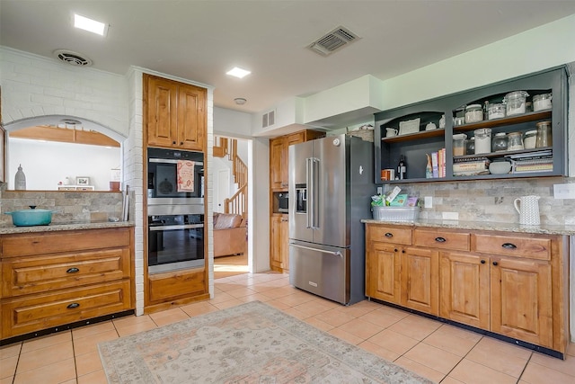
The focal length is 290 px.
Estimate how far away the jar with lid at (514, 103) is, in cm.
262.5
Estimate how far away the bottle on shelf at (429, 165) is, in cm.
326.2
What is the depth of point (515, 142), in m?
2.680
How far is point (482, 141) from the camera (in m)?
2.857
